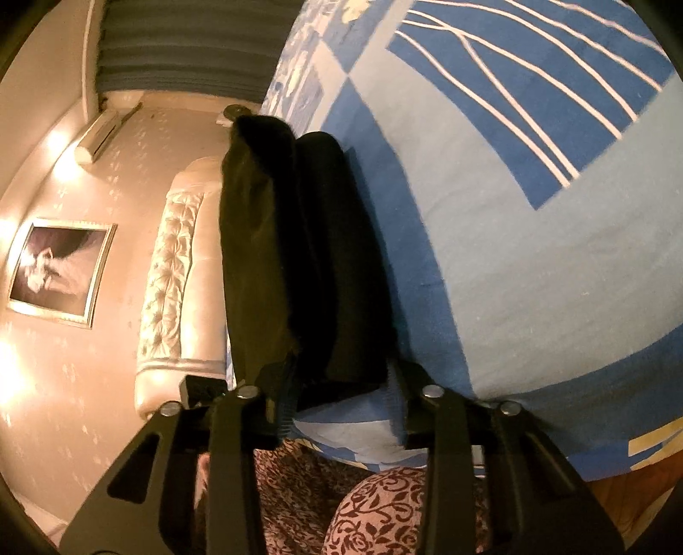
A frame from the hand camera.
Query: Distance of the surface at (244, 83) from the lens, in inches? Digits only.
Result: 89.2
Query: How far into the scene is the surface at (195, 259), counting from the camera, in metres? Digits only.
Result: 1.429
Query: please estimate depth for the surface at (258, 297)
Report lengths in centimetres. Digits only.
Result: 13.6
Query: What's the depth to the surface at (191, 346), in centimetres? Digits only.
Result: 118.3
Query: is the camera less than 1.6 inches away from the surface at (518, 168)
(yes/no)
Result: no
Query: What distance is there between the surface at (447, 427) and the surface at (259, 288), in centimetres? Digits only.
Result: 11.1
